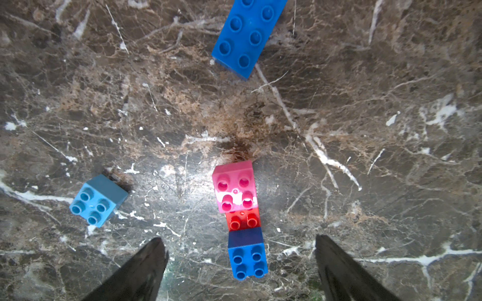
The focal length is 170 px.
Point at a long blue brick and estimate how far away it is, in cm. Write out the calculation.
Pixel: (247, 33)
Endpoints: (226, 19), (267, 40)
Size in the image = sqrt((267 - 226)^2 + (40 - 19)^2) = 46 px
True size: about 3.1 cm
Depth = focal length * true size / size in the image = 170 * 3.1 / 46 = 11.5 cm
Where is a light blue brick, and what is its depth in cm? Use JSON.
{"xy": [97, 201], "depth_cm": 15.4}
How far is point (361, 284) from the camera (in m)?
0.063
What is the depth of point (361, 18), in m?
0.137
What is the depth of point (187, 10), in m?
0.134
